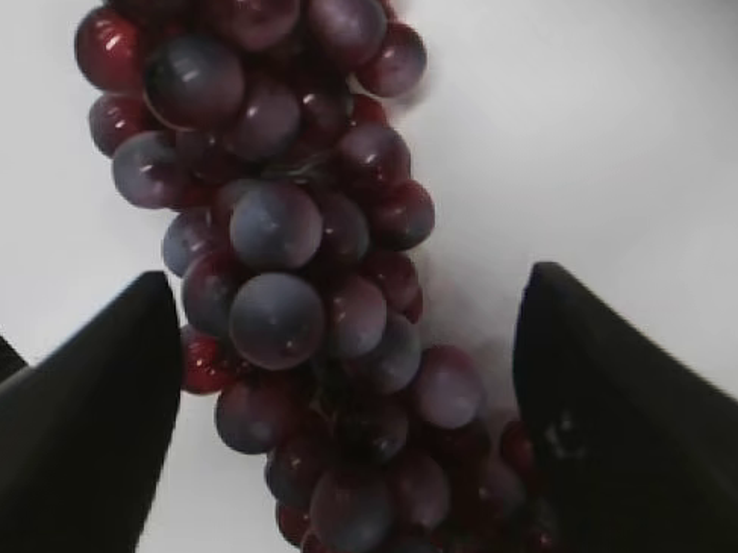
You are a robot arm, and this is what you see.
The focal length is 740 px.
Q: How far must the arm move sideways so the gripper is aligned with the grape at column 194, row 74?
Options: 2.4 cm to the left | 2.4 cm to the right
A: 2.4 cm to the left
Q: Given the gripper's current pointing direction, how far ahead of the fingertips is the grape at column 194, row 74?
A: 1.0 cm
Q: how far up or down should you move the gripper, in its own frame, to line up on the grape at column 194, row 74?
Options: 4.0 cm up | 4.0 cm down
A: 4.0 cm up
